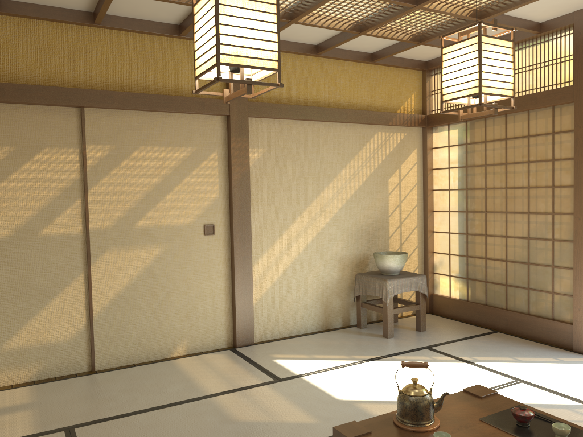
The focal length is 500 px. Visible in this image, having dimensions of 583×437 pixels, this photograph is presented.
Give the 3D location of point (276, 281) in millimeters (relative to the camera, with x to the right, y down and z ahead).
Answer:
(-148, 640, 5138)

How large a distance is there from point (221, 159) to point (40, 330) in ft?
7.01

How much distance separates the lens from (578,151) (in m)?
4.41

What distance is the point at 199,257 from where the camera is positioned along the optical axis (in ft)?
15.5

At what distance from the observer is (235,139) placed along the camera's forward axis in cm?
479

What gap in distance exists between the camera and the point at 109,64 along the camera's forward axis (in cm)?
428

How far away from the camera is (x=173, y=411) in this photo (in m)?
3.44

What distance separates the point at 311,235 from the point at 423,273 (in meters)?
1.67

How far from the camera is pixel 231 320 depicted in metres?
4.91

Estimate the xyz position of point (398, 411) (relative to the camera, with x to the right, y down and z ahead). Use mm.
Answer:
(516, 929, 2427)

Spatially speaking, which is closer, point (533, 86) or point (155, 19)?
point (155, 19)

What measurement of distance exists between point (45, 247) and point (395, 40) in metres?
3.81

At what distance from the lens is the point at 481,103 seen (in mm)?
2110

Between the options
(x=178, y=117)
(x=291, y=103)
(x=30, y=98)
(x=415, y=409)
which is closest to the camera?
(x=415, y=409)

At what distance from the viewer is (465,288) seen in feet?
18.7

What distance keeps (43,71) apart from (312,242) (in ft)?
9.60

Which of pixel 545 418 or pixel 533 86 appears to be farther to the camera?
pixel 533 86

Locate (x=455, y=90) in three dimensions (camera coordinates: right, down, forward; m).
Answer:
(0.72, -0.57, 2.23)

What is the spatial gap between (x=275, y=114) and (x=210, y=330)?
2.19 meters

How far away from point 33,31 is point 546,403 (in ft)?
15.4

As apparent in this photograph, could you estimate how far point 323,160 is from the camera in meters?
5.36

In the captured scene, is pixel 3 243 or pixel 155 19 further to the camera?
pixel 155 19

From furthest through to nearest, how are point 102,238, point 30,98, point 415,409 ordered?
point 102,238 → point 30,98 → point 415,409
